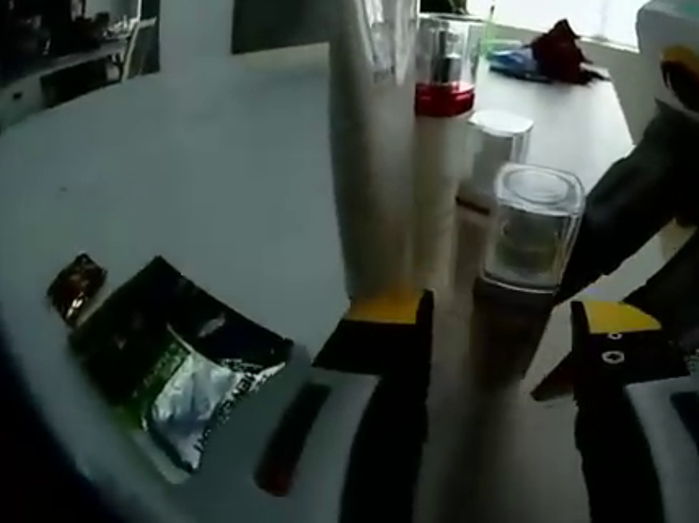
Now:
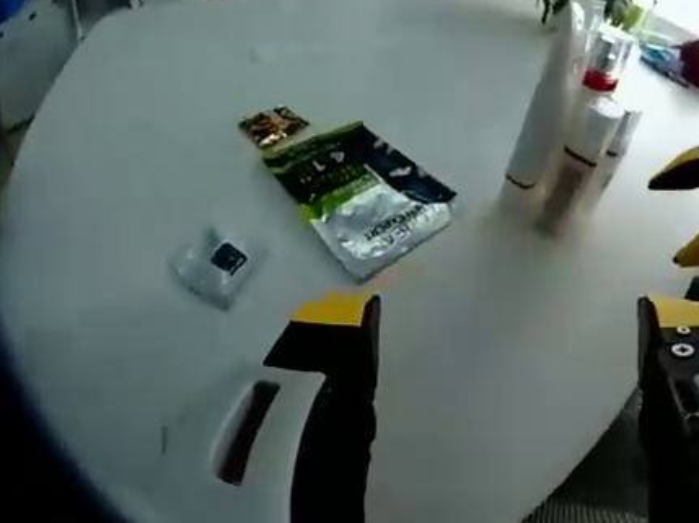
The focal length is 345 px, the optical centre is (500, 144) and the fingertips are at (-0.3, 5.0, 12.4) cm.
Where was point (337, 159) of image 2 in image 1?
[136, 327]
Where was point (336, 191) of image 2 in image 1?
[145, 379]
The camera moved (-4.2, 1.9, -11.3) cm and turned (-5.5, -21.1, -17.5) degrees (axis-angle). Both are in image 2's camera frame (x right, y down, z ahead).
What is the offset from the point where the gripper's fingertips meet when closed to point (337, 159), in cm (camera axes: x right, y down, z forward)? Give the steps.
Same point in image 1: (136, 327)
Lens distortion: too large to triangulate
Depth by eye ≈ 28.8 cm
Right of the camera ≈ -14.8 cm
Down from the camera ≈ 1.4 cm
Offset = (right, down, depth) - fingertips = (-14.8, 1.4, 28.8) - (-0.3, 5.0, 12.4) = (-14.5, -3.6, 16.4) cm
Between the fingers? no
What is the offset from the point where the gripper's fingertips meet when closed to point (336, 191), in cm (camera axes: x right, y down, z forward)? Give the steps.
Same point in image 1: (145, 379)
Lens distortion: too large to triangulate
Depth by eye ≈ 25.8 cm
Right of the camera ≈ -13.4 cm
Down from the camera ≈ 3.9 cm
Offset = (right, down, depth) - fingertips = (-13.4, 3.9, 25.8) - (-0.3, 5.0, 12.4) = (-13.1, -1.1, 13.4) cm
Between the fingers? no
